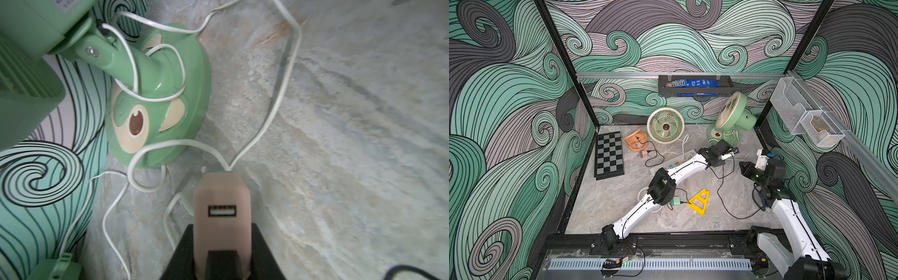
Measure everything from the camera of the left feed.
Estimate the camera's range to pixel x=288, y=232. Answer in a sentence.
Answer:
Pixel x=288, y=232 sits 143 mm from the camera.
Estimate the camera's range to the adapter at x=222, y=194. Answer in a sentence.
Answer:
The adapter at x=222, y=194 sits 69 mm from the camera.
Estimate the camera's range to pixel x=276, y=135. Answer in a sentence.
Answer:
Pixel x=276, y=135 sits 160 mm from the camera.
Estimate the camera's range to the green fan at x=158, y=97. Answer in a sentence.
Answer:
The green fan at x=158, y=97 sits 207 mm from the camera.
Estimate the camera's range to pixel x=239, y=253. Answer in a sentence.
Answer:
Pixel x=239, y=253 sits 68 mm from the camera.
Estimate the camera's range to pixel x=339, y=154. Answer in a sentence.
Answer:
Pixel x=339, y=154 sits 132 mm from the camera.
